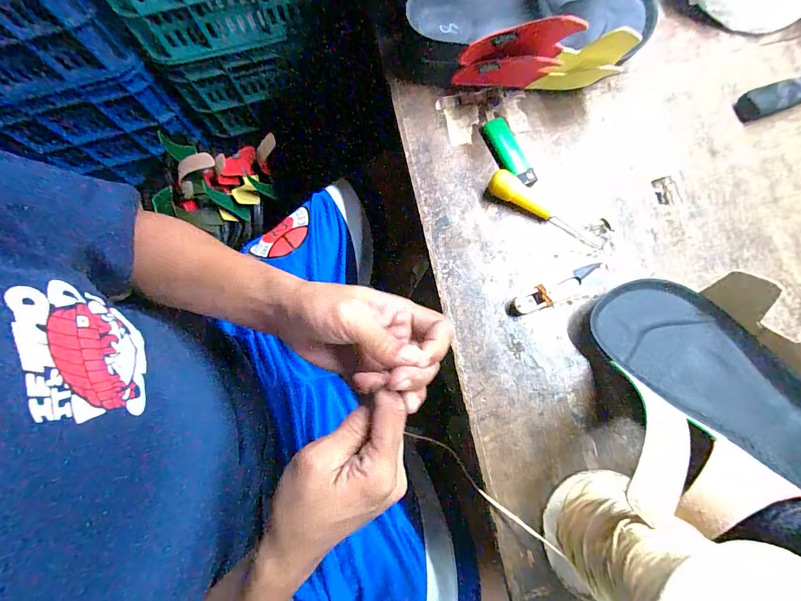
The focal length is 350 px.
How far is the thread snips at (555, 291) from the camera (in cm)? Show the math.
Edge pixels: (506, 306), (601, 267)
Physical size ≈ 9.9 cm
Apparent size = sqrt((601 - 506)^2 + (306 - 267)^2) = 103 px
Depth = focal length * physical size / apparent size = 350 * 9.9 / 103 = 33.6 cm
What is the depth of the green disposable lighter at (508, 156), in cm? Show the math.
Edge pixels: (491, 119), (529, 186)
Physical size ≈ 8.1 cm
Apparent size = sqrt((529 - 491)^2 + (186 - 119)^2) = 77 px
Depth = focal length * physical size / apparent size = 350 * 8.1 / 77 = 36.8 cm
